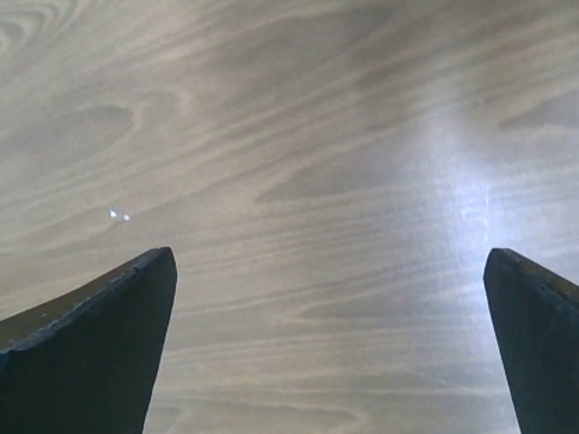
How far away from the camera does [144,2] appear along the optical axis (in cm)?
27.9

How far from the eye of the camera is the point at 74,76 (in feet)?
1.024

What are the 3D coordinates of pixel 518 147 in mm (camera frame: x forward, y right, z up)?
(229, 99, 31)

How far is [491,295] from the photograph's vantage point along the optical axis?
142mm

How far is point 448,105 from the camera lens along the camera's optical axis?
23.5 centimetres

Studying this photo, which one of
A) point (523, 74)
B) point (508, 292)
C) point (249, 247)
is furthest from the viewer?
point (249, 247)

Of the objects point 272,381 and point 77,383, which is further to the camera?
point 272,381

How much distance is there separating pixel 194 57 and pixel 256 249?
105 mm

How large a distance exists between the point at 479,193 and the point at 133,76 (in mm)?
189

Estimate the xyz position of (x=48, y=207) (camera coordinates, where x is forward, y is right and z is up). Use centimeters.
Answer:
(35.6, -15.3, 0.7)

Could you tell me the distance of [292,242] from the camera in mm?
291

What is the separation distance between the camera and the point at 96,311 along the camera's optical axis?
0.102 m

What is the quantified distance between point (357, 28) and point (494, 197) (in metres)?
0.097

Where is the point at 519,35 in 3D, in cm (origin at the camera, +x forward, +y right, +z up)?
(21.5, 9.4, 7.5)

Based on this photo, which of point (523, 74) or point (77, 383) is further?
point (523, 74)

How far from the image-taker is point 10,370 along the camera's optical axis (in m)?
0.077

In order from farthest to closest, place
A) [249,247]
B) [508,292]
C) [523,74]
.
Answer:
[249,247], [523,74], [508,292]

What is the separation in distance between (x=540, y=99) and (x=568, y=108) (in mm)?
12

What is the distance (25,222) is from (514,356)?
1.095ft

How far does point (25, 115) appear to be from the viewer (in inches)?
13.25

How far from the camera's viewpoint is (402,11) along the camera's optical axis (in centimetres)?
23.0

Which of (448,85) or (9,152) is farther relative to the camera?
(9,152)

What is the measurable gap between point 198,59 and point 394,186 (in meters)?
0.117
